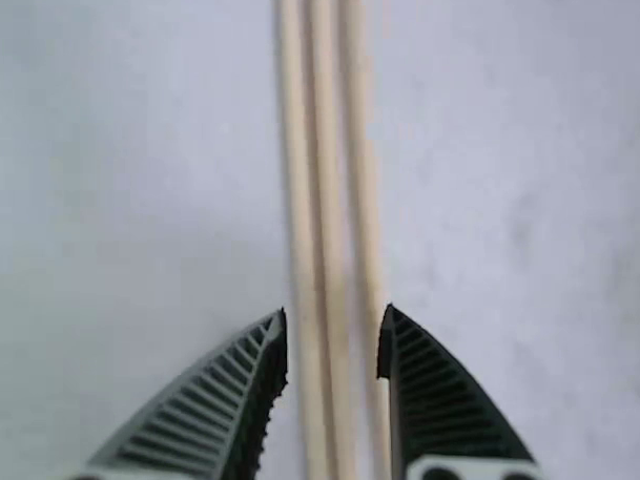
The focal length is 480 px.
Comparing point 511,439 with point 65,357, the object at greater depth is point 65,357.
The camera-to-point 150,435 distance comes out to 0.088 m.
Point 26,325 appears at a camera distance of 0.163 m.
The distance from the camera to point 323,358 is 0.160 m.
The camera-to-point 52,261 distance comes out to 0.159 m.
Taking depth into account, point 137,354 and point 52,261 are 0.042 m apart.
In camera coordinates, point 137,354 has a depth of 0.163 m.
